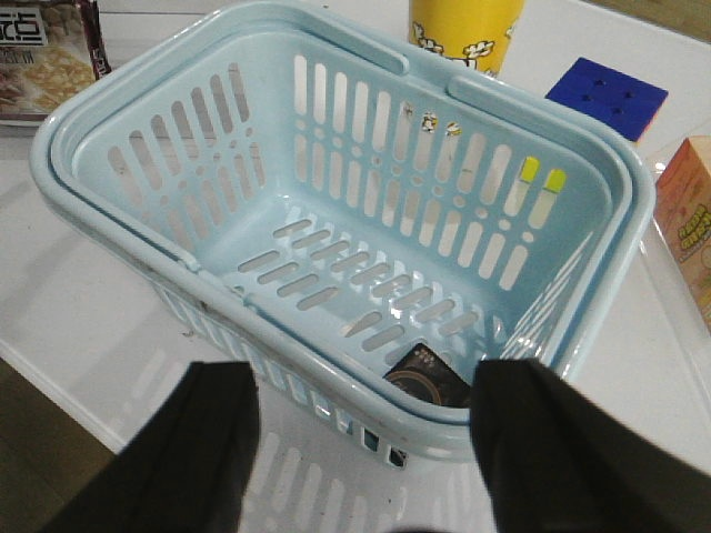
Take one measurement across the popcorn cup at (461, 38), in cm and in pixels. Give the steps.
Actual size ≈ 9.1 cm
Edge pixels: (410, 38), (510, 38)
Size in pixels = 510 - 410 = 100 px
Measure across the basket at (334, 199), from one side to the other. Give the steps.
Actual size ≈ 25.7 cm
Edge pixels: (231, 356), (442, 60)
Size in pixels = sqrt((442 - 231)^2 + (356 - 60)^2) = 364 px
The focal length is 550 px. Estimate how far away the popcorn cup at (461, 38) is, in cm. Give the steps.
Depth = focal length * actual size / size in pixels = 550 * 9.1 / 100 = 50.0 cm
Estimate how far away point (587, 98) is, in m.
0.499
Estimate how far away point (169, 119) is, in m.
0.376
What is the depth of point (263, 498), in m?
0.375
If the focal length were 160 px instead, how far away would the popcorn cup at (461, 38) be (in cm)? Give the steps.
Depth = focal length * actual size / size in pixels = 160 * 9.1 / 100 = 14.6 cm
